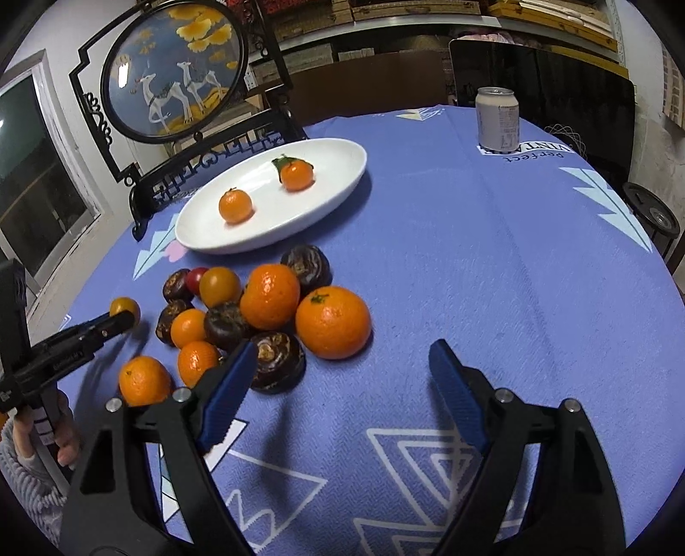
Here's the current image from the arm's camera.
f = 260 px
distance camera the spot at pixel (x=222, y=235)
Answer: 285 mm
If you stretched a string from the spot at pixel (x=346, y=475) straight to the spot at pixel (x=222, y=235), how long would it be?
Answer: 273 mm
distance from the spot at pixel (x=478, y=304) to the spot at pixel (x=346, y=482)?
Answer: 134 mm
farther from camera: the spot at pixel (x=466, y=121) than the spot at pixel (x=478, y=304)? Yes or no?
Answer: yes
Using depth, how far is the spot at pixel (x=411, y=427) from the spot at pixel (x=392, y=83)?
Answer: 1151 mm
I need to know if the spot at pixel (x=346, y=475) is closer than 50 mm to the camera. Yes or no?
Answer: no
